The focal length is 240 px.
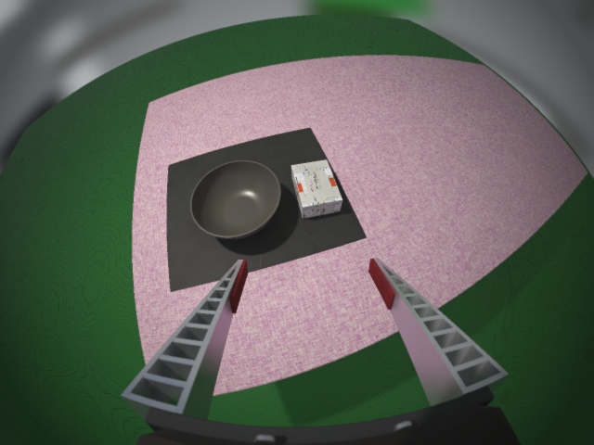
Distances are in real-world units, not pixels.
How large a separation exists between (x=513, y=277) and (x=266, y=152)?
1.519 metres

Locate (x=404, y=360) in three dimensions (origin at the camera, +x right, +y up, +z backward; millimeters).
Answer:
(470, -604, -862)

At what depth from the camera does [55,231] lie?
3.980 ft

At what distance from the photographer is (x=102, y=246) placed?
1.154 m

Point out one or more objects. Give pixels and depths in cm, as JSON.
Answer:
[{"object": "bowl", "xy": [235, 199], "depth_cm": 46.9}, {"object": "box", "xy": [316, 188], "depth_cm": 43.2}]

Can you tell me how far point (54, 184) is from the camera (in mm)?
1471

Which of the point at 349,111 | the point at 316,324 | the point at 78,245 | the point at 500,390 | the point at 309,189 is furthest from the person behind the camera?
the point at 78,245

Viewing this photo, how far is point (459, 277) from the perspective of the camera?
380 millimetres

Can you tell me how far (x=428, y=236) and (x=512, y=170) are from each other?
462mm

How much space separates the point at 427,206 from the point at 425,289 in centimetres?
18.2

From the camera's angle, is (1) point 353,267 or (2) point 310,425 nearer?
(1) point 353,267

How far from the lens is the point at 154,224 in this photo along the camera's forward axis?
450 millimetres

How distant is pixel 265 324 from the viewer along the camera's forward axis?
357 millimetres

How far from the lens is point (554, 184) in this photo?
0.502 metres

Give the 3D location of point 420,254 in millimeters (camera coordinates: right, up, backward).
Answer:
(232, -60, -407)

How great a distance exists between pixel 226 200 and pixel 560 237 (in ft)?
7.699

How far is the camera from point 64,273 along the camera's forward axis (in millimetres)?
1055

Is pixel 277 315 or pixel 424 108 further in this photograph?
pixel 424 108
